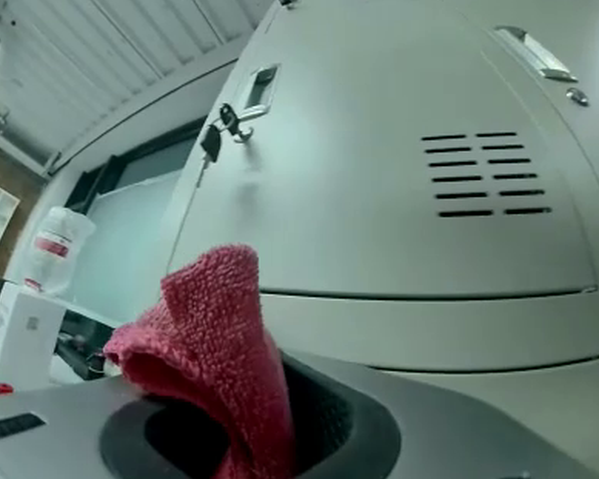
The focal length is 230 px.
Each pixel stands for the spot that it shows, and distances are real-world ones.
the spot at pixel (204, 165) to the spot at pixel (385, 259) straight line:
17.2 centimeters.
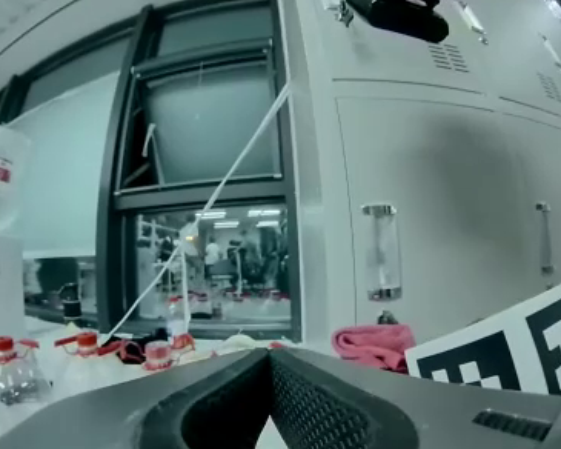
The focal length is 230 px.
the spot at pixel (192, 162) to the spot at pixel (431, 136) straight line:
117.9 centimeters.
